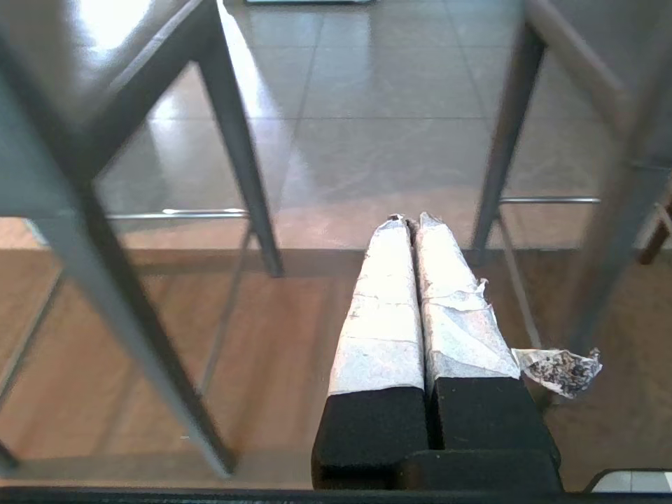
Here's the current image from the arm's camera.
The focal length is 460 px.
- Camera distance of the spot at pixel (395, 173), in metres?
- That's 1.283 metres.
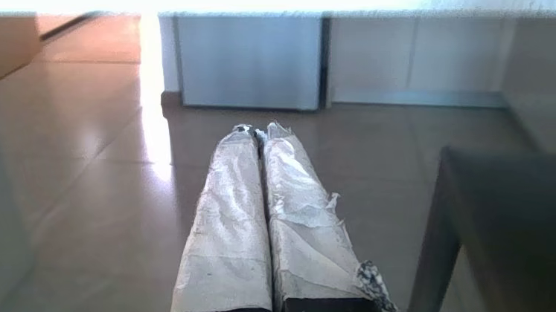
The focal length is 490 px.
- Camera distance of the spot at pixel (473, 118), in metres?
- That's 2.144 metres.
